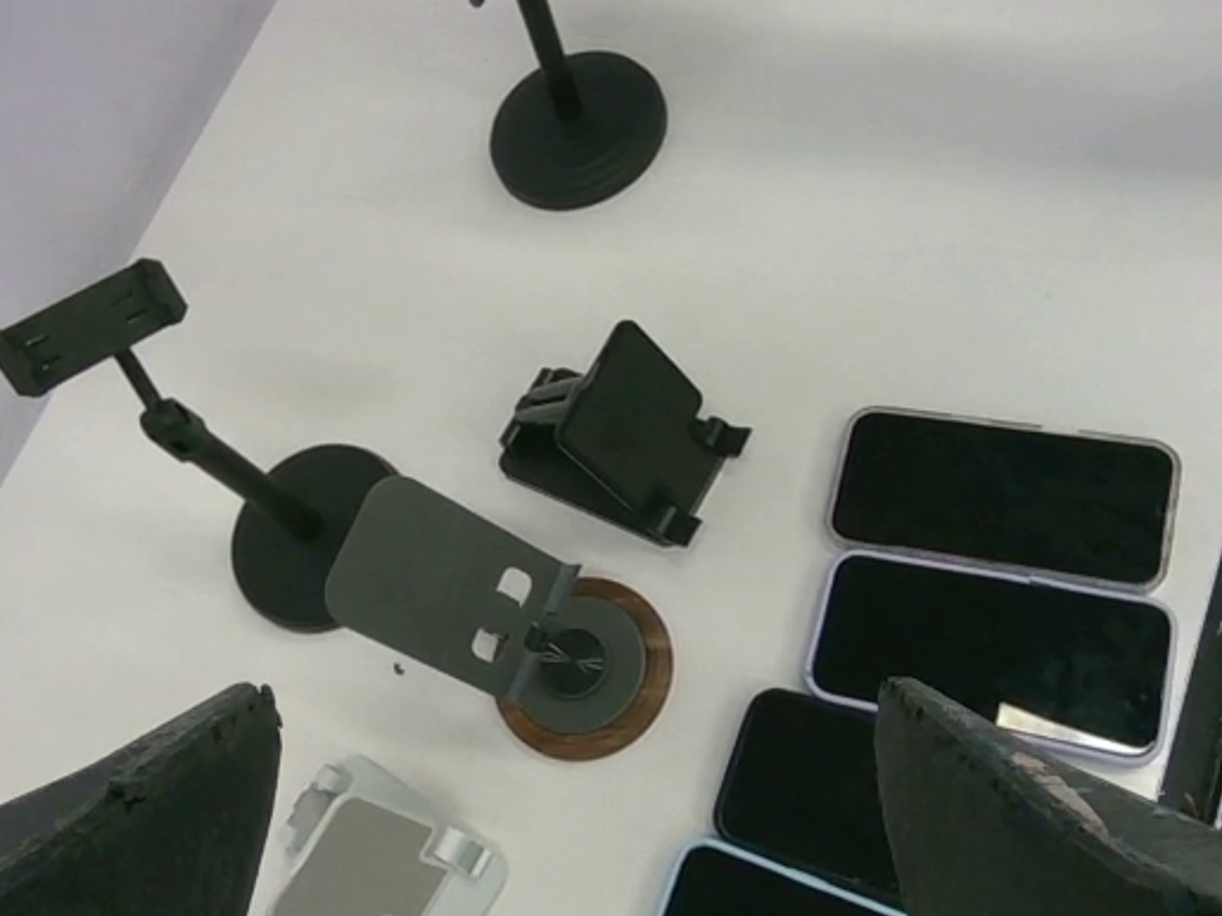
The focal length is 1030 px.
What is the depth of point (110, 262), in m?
0.73
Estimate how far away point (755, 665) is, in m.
0.49
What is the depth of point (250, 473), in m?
0.51
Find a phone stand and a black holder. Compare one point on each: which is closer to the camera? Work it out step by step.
Phone stand: at (608, 444), depth ≈ 47.4 cm
Black holder: at (580, 124), depth ≈ 62.7 cm
Compare the depths: 47.4 < 62.7
Closer: phone stand
